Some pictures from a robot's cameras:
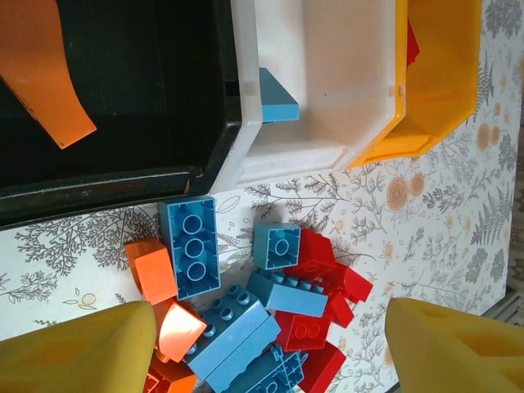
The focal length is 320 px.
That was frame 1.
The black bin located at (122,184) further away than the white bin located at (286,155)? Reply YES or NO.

NO

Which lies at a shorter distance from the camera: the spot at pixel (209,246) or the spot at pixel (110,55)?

That's the spot at pixel (110,55).

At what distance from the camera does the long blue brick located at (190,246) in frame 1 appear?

Estimated at 0.213 m.

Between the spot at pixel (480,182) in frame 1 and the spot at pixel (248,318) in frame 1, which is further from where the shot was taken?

It's the spot at pixel (480,182) in frame 1.

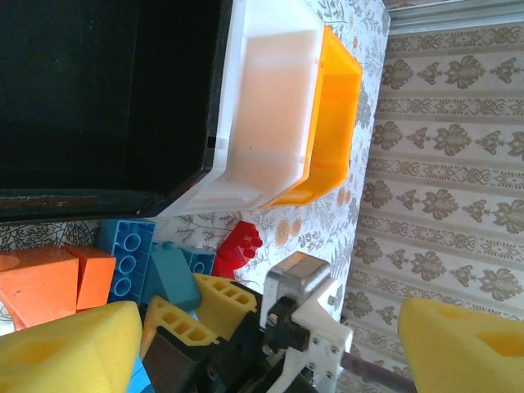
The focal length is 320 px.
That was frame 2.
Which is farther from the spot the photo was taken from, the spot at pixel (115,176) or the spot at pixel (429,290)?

That would be the spot at pixel (429,290).

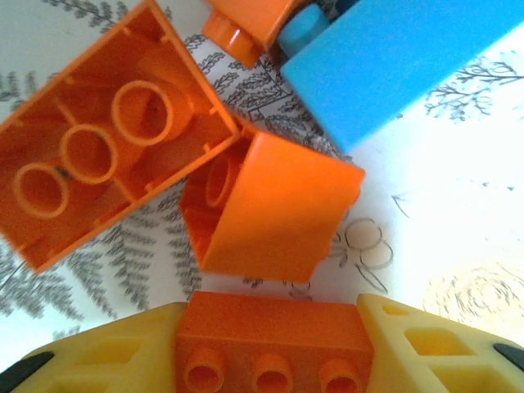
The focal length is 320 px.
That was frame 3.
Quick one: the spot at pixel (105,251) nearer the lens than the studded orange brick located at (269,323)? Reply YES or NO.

NO

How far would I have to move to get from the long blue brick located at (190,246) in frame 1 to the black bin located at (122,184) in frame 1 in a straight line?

Around 0.070 m.

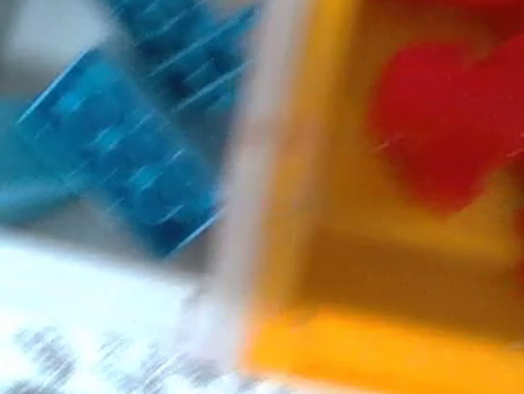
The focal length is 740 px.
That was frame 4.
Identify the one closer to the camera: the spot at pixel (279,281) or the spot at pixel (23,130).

the spot at pixel (279,281)

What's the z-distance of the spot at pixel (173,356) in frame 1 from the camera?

0.199 m.

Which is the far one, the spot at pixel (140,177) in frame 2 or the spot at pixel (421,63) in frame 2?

The spot at pixel (421,63) in frame 2.

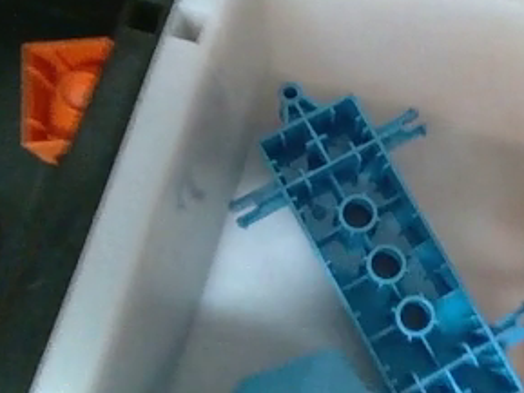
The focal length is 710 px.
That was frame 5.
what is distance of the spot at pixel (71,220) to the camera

It's 0.146 m away.

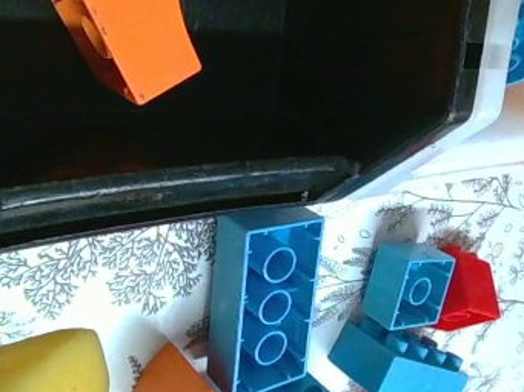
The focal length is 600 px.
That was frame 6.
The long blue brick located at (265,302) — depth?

0.210 m.

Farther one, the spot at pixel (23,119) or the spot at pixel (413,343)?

The spot at pixel (413,343) is more distant.

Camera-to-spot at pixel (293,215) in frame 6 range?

Its depth is about 0.207 m.

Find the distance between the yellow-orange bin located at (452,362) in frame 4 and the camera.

About 0.200 m.

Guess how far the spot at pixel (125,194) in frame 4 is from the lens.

Roughly 0.225 m.

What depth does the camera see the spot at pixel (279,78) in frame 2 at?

Close to 0.297 m.

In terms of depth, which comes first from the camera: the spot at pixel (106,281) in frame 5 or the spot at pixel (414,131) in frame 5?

I'd say the spot at pixel (106,281) in frame 5.

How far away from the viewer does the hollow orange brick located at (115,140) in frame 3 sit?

0.065 m.

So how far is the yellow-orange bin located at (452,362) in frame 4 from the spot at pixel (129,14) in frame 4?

0.148 m

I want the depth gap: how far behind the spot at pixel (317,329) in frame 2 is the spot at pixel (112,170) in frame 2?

I'd say 0.072 m.

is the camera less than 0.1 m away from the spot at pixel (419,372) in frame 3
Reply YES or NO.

YES

